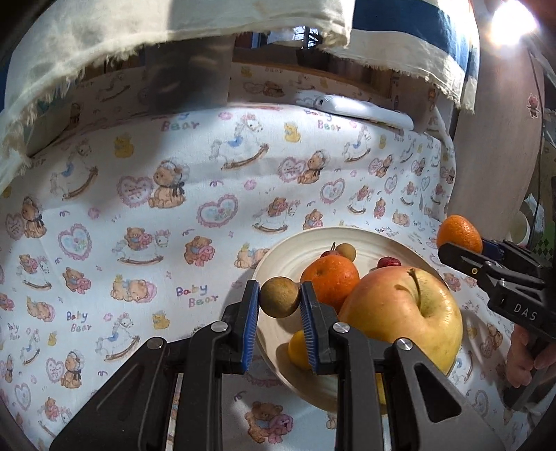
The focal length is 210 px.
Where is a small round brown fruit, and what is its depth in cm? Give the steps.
Pixel: (278, 298)
Edge pixels: (275, 318), (284, 276)
Size in pixels = √((284 - 275)² + (318 - 276)²) = 43 px
Actual size ≈ 2.3 cm
Depth = focal length × actual size / size in pixels = 210 × 2.3 / 43 = 11.2 cm
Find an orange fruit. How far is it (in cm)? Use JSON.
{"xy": [456, 230], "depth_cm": 12.9}
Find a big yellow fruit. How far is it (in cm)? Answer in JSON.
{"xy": [394, 303], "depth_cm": 8.8}
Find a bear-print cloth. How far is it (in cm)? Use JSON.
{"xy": [122, 248], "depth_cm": 14.1}
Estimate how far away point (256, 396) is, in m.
0.11
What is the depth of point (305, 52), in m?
0.39
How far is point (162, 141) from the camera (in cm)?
12.1
